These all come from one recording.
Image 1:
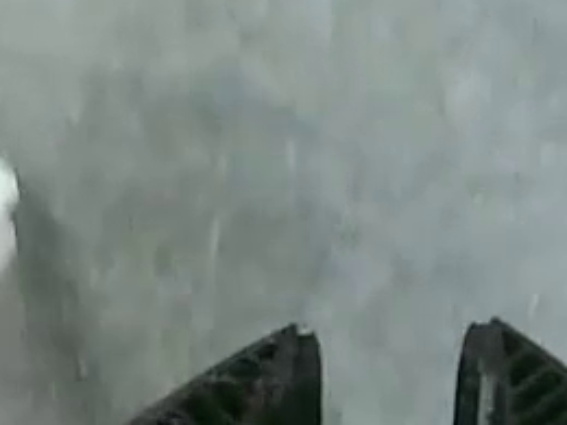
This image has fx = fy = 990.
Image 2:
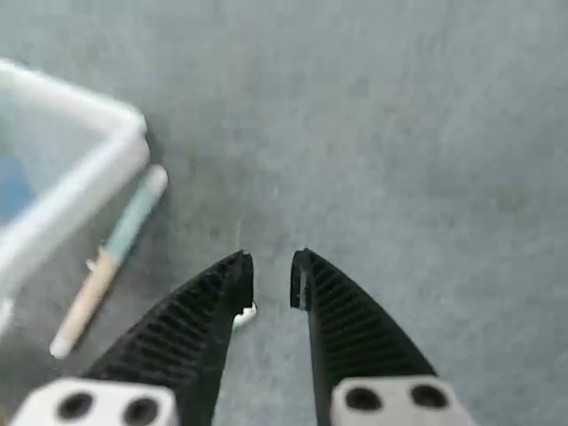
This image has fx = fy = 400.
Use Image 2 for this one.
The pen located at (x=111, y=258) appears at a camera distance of twenty-six centimetres.
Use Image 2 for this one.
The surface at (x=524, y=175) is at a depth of twenty-six centimetres.
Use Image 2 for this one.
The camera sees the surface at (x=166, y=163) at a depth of twenty-six centimetres.
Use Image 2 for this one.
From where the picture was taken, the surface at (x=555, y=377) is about twenty-eight centimetres away.
